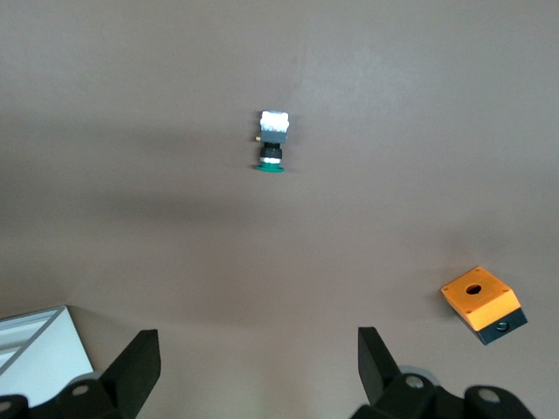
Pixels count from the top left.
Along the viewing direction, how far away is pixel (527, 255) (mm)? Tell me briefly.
531 mm from the camera.
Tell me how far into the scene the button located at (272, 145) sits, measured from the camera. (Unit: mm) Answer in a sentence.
It's 443 mm away.
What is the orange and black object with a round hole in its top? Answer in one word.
Box
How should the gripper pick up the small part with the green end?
Close the fingers gently on opposite sides of its body and lift it straight up.
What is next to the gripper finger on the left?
A white object with raised edges is next to the left gripper finger.
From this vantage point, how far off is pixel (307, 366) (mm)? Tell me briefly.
Around 574 mm.
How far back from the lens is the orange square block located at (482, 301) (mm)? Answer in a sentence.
Its depth is about 475 mm.
